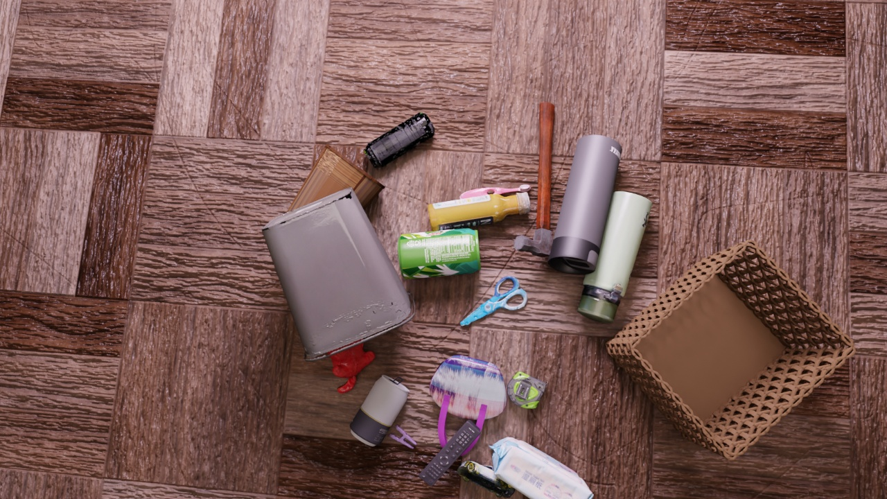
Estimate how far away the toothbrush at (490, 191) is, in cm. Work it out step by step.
Opposite edges: (460, 194), (530, 187)
Physical size across the view: about 13.3 cm
Size in pixels = sqrt((530 - 460)^2 + (194 - 187)^2) = 70 px
Focal length: about 640 px
Distance from the camera = focal length * physical size / size in pixels = 640 * 13.3 / 70 = 121.6 cm
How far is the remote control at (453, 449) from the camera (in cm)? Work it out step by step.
Opposite edges: (476, 426), (424, 482)
Physical size across the view: about 13.3 cm
Size in pixels = sqrt((476 - 424)^2 + (482 - 426)^2) = 76 px
Distance from the camera = focal length * physical size / size in pixels = 640 * 13.3 / 76 = 112.0 cm
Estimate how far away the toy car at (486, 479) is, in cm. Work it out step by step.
Opposite edges: (460, 464), (514, 492)
Physical size across the view: about 10.6 cm
Size in pixels = sqrt((514 - 460)^2 + (492 - 464)^2) = 61 px
Distance from the camera = focal length * physical size / size in pixels = 640 * 10.6 / 61 = 111.2 cm
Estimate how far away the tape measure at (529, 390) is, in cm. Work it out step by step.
Opposite edges: (508, 383), (540, 398)
Physical size across the view: about 6.4 cm
Size in pixels = sqrt((540 - 508)^2 + (398 - 383)^2) = 35 px
Distance from the camera = focal length * physical size / size in pixels = 640 * 6.4 / 35 = 117.0 cm
